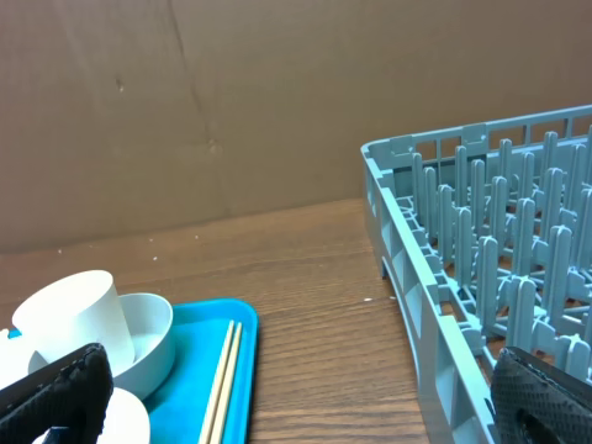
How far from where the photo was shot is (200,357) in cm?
36.9

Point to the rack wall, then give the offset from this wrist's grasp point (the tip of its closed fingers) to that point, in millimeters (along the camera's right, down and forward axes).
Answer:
[432,323], offset (76, 23, 129)

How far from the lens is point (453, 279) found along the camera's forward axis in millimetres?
385

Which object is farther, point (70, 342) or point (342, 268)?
point (342, 268)

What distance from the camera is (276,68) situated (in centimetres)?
54.6

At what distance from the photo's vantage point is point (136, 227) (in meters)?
0.659

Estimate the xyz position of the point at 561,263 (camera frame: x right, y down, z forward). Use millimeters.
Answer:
(195, 30, 290)

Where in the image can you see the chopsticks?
[222, 378]

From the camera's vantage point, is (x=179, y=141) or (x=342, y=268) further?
(x=179, y=141)

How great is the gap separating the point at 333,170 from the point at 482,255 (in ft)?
1.128

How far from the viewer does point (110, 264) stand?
1.905 feet

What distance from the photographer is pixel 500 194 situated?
0.380 meters

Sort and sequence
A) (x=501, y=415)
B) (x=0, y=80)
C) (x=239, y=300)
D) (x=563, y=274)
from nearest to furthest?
(x=501, y=415) < (x=563, y=274) < (x=239, y=300) < (x=0, y=80)

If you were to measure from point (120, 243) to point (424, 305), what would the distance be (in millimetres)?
541

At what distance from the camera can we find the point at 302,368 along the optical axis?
1.105 feet

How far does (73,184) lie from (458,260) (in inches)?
22.55

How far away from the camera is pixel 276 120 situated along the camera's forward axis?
57.4 cm

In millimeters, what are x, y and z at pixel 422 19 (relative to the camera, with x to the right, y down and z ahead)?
(166, -267, 520)

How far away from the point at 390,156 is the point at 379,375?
0.310 meters
